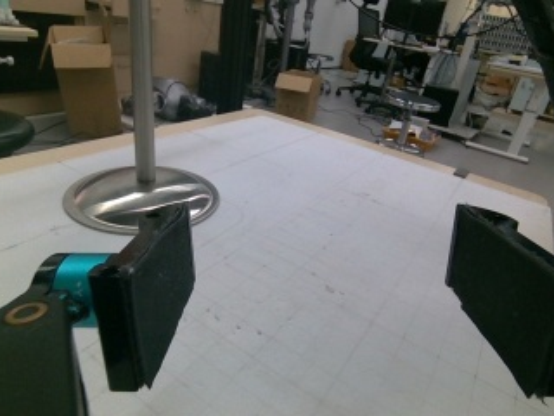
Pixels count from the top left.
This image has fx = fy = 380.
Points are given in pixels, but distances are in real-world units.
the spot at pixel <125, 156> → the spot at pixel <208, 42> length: 3.39 m.
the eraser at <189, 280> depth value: Not visible.
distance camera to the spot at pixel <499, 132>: 3.90 m.
